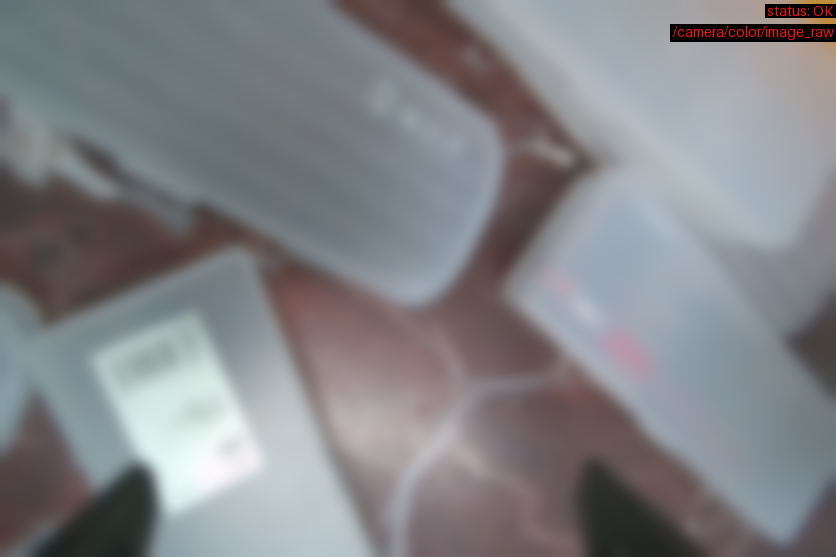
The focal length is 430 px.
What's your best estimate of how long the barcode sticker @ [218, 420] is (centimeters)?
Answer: In real life, the barcode sticker @ [218, 420] is about 5.8 centimeters long.
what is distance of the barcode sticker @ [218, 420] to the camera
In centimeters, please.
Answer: Seen from the camera, the barcode sticker @ [218, 420] lies at a depth of 14.4 centimeters.
